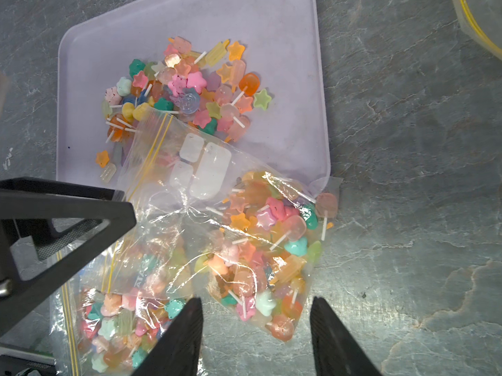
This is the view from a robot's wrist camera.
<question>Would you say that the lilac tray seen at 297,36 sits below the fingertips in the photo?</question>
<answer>No.</answer>
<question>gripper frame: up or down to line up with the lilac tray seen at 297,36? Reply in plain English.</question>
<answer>In the gripper's frame, pointing straight at the lilac tray seen at 297,36 requires the gripper to move up.</answer>
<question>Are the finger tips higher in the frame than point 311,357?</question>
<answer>Yes.</answer>
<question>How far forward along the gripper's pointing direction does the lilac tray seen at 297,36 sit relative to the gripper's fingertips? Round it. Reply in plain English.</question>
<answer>Ignoring sideways offset, the lilac tray seen at 297,36 is ahead of the fingertips along the tool axis by 0.24m.</answer>
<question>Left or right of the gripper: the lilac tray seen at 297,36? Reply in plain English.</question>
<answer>Measured against the claw, the lilac tray seen at 297,36 lies right.</answer>
